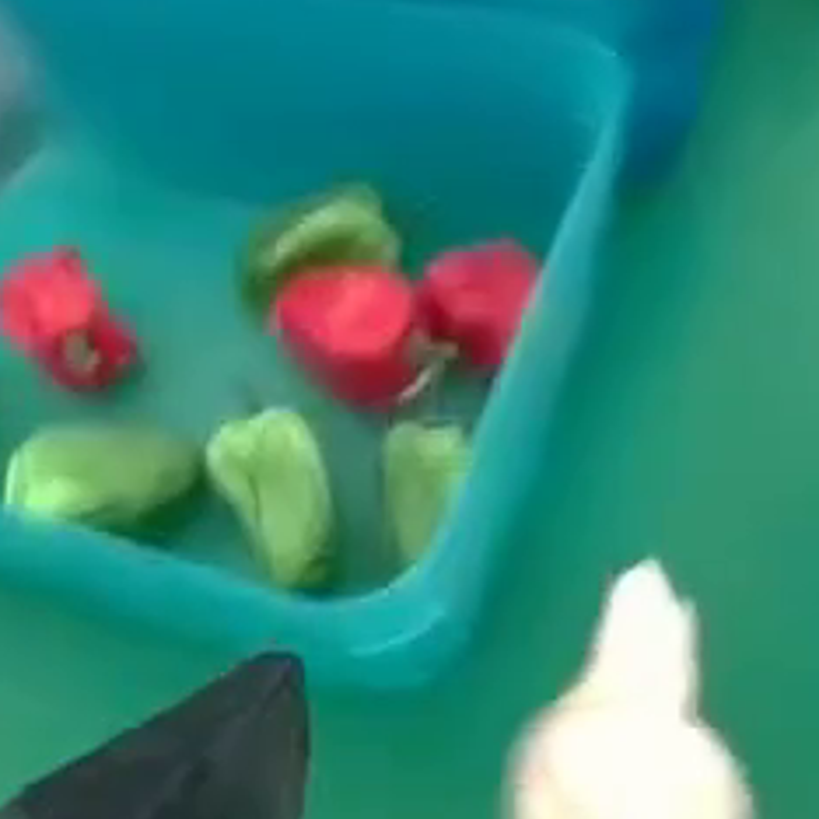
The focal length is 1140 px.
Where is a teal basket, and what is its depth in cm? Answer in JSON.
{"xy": [15, 96], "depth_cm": 28.8}
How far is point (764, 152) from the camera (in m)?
0.296
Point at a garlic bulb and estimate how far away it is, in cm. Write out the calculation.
Location: (628, 792)
Edge pixels: (509, 793), (713, 731)
Size in the image = √((713 - 509)² + (793 - 731)²) = 213 px
Real size ≈ 4.1 cm
Depth = focal length × real size / size in the image = 1140 × 4.1 / 213 = 21.9 cm
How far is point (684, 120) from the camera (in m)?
0.286
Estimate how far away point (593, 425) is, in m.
0.261
